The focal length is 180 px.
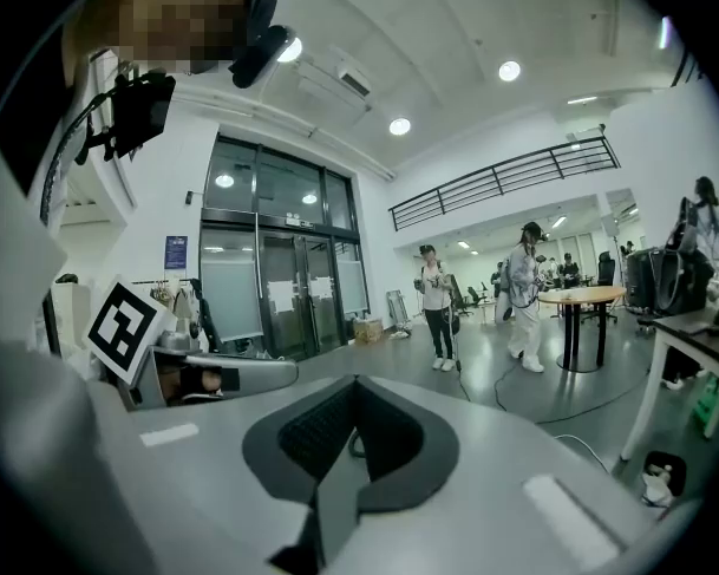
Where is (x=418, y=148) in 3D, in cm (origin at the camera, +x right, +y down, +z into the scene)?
(172.5, -409.0, 429.3)

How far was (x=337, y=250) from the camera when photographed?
409.5 cm

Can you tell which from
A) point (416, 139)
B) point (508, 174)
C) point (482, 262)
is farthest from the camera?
point (482, 262)

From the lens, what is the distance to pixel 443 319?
6.625ft

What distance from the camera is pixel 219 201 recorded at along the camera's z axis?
2.390 metres

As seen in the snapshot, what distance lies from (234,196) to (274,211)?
0.803 metres

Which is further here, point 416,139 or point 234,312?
point 416,139

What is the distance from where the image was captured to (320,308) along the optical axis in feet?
11.520

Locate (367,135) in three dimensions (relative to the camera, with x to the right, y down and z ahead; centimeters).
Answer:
(21.2, -402.1, 385.1)

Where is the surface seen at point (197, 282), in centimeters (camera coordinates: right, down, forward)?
(-192.4, -5.5, 169.5)

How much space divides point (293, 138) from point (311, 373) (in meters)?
4.680

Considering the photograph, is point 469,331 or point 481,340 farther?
point 469,331

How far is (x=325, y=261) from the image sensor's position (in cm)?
373.8

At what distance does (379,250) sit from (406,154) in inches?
125.53

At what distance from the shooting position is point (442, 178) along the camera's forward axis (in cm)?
412.2

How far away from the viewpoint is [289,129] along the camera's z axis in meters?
2.931

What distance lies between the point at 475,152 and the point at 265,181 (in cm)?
502.9

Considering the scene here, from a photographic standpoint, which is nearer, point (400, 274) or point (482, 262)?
point (400, 274)

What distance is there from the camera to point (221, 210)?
7.581 feet

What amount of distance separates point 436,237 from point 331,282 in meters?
3.063

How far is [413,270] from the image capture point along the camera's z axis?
5876 mm

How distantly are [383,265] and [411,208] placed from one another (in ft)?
6.409

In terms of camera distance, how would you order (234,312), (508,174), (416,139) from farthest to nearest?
1. (416,139)
2. (508,174)
3. (234,312)
